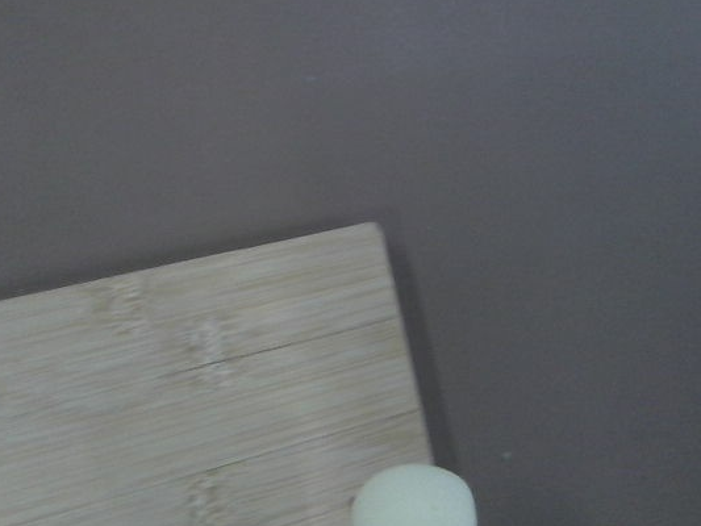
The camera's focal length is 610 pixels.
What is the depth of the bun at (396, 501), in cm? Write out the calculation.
True span ~ 3.5 cm
Opposite edges: (353, 501), (475, 501)
Span in pixels = 475 - 353 = 122 px
Distance from the camera = focal length * true span / span in pixels = 610 * 3.5 / 122 = 17.5 cm
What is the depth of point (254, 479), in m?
0.192
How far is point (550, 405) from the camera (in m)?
0.234
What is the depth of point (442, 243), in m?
0.236
